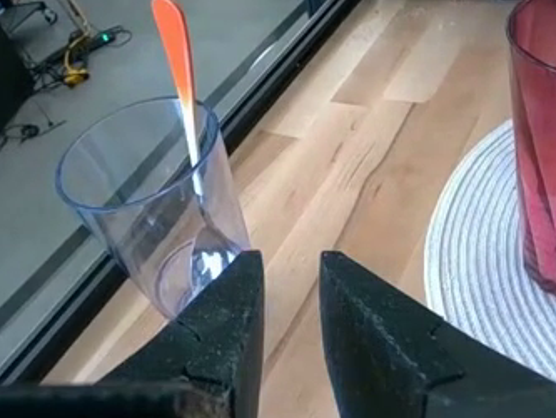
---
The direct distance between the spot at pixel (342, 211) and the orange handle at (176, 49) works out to 7.5 inches.
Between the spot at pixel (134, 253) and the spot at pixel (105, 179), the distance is 1.9 inches.
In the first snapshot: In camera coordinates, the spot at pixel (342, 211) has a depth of 15.9 inches.
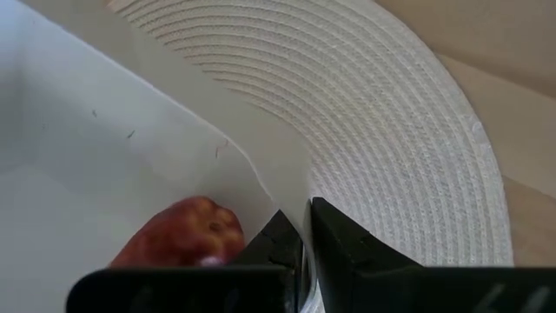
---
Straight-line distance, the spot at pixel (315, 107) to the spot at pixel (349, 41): 1.6 inches.
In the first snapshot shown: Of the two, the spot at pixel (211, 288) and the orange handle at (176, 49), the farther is the orange handle at (176, 49).
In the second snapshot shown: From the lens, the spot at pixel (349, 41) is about 6.4 inches away.
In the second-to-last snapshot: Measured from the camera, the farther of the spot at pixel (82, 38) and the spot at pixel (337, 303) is the spot at pixel (82, 38).
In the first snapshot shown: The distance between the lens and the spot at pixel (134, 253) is 10.5 inches.
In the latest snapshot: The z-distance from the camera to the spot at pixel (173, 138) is 6.3 inches.
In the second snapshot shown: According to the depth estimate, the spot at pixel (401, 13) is 6.0 inches from the camera.
